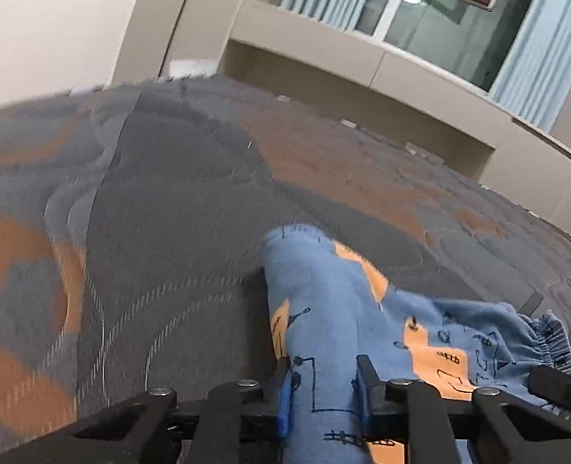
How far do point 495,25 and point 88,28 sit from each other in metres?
2.474

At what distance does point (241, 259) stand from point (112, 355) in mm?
146

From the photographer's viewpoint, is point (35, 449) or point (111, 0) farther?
point (111, 0)

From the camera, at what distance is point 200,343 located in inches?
8.61

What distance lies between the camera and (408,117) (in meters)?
2.094

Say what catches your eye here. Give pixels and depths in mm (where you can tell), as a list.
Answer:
- blue-and-orange pants (347, 318)
- grey-and-orange mattress (106, 221): 292 mm

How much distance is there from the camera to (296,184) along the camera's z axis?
1.731 ft

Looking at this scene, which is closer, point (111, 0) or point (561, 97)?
point (111, 0)

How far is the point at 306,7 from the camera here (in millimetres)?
1997

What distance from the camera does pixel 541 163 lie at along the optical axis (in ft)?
5.501

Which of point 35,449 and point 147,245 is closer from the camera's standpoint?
point 35,449

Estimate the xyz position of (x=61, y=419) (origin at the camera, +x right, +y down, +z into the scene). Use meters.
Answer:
(-0.101, 0.078, 0.141)

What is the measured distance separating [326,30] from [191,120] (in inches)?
50.17

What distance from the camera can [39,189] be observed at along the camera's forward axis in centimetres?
29.4

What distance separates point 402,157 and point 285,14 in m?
1.012

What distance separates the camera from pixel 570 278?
27.91 inches

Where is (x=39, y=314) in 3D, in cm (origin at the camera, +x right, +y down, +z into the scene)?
(-13.6, 4.1, 18.6)

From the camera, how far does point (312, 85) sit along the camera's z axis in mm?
2100
